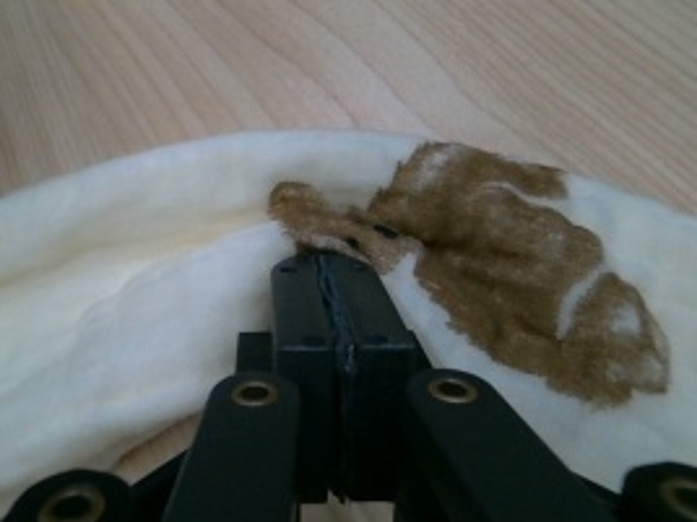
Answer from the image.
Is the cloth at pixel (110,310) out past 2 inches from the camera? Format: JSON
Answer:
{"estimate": true}
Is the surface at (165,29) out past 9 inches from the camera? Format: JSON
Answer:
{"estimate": false}
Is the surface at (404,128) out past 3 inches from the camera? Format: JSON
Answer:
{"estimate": true}
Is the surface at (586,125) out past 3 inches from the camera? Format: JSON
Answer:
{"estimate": true}
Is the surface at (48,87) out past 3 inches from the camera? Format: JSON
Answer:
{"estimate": true}
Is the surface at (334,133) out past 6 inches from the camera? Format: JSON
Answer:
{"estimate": false}
